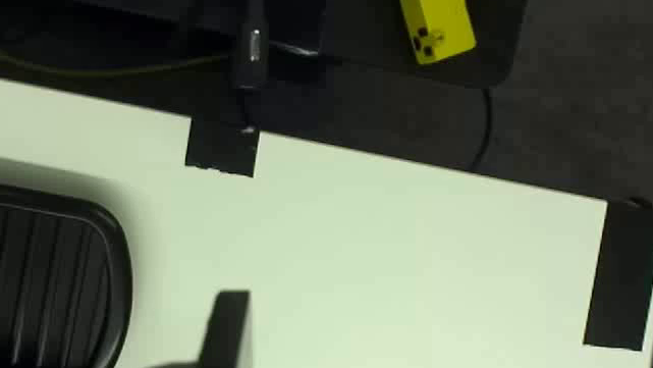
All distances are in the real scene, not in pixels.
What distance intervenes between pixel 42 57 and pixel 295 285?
84.5 centimetres

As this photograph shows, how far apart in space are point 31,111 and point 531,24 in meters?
1.07

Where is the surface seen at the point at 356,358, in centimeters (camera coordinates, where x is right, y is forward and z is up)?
(2.2, 56.0, -13.2)

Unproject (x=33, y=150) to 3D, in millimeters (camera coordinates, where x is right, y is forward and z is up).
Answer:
(-206, 520, 23)

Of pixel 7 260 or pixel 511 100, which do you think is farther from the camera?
pixel 511 100

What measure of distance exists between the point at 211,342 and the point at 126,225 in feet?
1.38

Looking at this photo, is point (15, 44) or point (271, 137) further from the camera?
point (15, 44)

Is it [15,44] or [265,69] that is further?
[15,44]

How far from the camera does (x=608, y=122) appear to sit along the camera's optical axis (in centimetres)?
141.8

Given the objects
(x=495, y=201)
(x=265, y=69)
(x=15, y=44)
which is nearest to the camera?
(x=265, y=69)

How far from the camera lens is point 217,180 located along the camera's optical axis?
53.9cm

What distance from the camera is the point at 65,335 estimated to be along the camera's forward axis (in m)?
0.52

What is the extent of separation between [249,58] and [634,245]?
0.33 meters

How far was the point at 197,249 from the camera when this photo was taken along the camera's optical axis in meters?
0.54

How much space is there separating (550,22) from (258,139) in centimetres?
100.1

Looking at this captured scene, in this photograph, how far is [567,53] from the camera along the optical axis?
55.17 inches

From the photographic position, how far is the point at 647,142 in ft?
4.69

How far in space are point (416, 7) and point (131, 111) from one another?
20.9cm

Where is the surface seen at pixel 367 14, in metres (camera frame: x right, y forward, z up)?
(0.028, 0.527, 0.117)

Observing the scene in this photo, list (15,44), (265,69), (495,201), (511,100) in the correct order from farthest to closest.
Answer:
(511,100)
(15,44)
(495,201)
(265,69)

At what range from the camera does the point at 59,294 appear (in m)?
0.52

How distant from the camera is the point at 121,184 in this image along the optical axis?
52.9cm

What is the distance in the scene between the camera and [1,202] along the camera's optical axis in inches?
19.82
